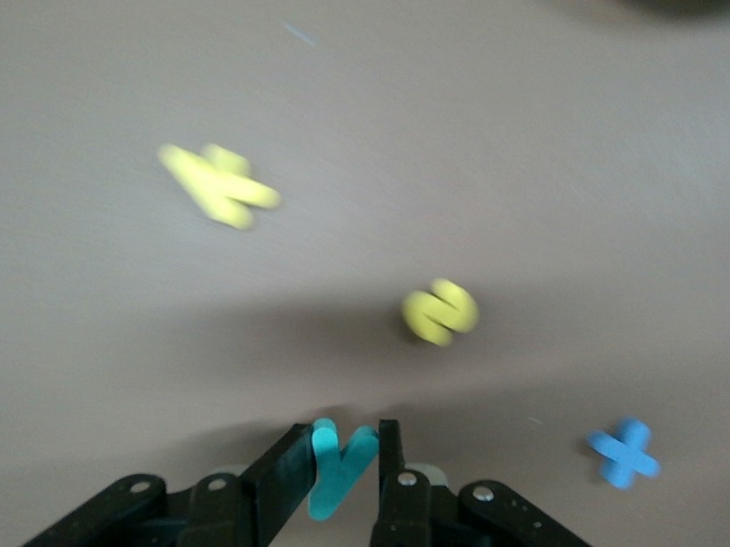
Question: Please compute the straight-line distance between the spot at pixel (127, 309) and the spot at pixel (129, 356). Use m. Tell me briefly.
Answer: Roughly 0.019 m.

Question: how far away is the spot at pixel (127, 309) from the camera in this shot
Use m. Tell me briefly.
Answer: I'd say 0.177 m.

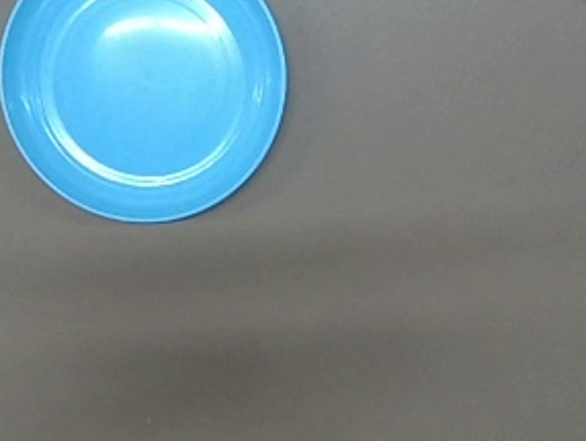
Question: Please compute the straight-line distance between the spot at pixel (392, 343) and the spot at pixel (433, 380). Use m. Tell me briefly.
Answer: Roughly 0.043 m.

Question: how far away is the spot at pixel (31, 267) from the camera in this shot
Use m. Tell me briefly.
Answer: I'd say 0.582 m.

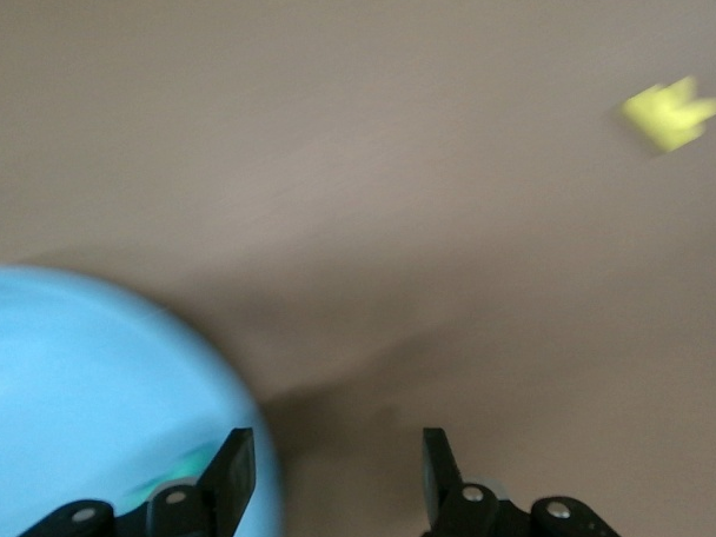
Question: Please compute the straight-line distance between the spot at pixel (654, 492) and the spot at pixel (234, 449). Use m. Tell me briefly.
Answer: Roughly 0.219 m.

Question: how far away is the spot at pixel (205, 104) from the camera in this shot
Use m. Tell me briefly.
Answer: I'd say 0.199 m.

